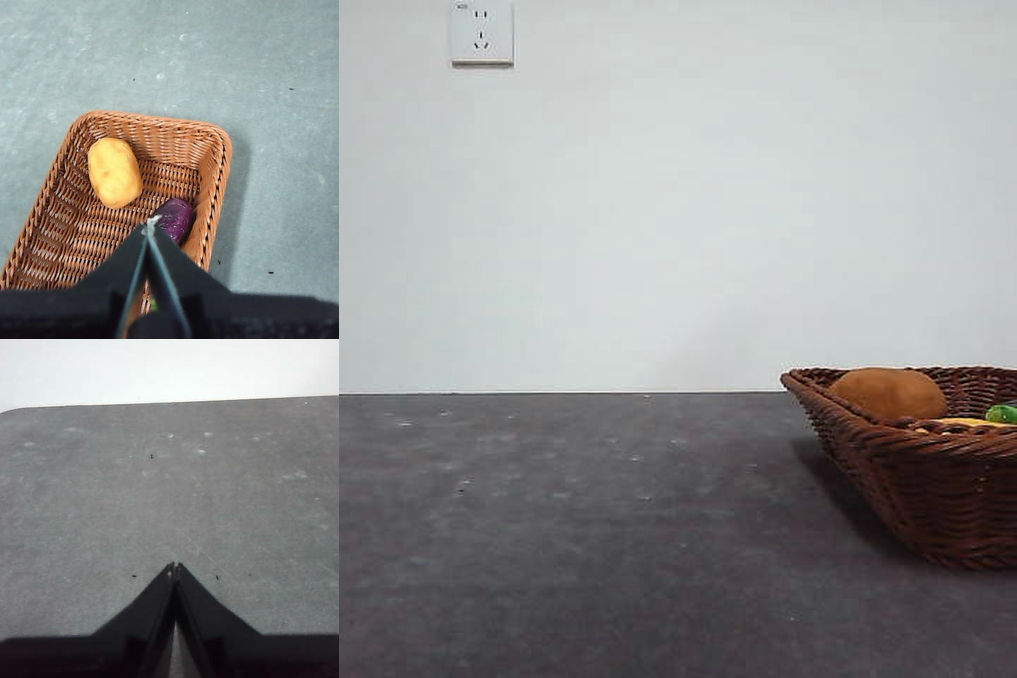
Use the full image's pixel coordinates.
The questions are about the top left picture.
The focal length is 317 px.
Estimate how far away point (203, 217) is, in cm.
31.3
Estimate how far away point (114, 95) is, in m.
0.479
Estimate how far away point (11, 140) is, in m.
0.472
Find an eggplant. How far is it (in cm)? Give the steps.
Pixel: (175, 218)
Endpoints: (163, 204), (189, 230)
Size in pixels = √((189 − 163)² + (230 − 204)²) = 37 px
Physical size ≈ 3.8 cm
Distance = focal length × physical size / size in pixels = 317 × 3.8 / 37 = 32.6 cm
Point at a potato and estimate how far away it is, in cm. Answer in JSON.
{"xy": [115, 172], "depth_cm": 33.9}
